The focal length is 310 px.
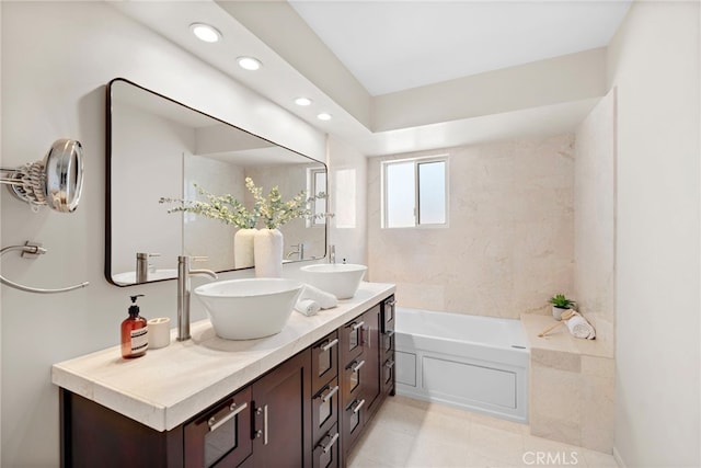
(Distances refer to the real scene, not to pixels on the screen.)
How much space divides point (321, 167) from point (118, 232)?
1.60m

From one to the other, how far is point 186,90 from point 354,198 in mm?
1969

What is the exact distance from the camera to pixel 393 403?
246cm

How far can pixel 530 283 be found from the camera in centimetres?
296

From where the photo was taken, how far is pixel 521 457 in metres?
1.89

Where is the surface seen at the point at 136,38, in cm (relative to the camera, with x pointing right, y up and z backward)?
(-87, 79, -126)

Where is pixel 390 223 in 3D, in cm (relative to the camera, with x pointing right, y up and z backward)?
(47, 13, -364)

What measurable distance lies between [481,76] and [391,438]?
2.65 meters

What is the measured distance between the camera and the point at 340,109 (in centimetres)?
221

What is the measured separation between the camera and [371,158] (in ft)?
11.8

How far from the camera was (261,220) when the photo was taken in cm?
190

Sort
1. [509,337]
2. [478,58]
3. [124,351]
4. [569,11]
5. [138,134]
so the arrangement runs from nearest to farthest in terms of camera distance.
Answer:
[124,351]
[138,134]
[569,11]
[478,58]
[509,337]

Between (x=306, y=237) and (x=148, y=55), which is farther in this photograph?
(x=306, y=237)

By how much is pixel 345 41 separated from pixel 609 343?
99.7 inches

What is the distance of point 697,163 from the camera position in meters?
1.11

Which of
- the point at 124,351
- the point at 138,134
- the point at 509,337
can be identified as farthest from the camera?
the point at 509,337

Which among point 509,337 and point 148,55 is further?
point 509,337

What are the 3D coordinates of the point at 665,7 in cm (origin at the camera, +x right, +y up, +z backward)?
(133, 96, -132)

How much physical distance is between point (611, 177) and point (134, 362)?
258 cm

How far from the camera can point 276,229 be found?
1.88 meters

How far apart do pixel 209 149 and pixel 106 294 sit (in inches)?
31.7

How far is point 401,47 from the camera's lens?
2029 millimetres

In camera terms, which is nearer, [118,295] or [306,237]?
[118,295]
